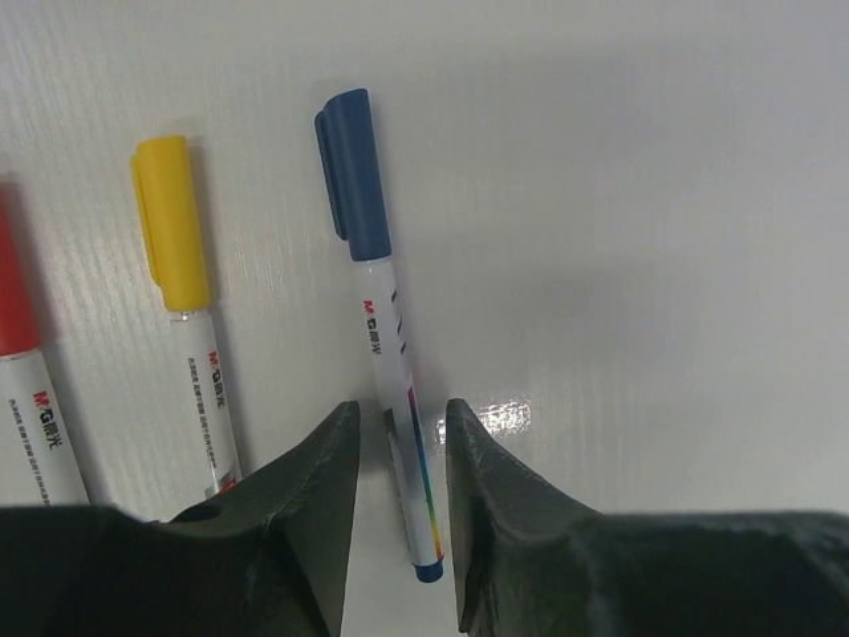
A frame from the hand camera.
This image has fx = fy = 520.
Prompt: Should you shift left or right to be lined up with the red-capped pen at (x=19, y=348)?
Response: left

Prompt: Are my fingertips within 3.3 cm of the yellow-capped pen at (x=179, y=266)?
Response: no

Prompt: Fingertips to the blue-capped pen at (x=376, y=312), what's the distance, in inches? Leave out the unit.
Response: 1.2

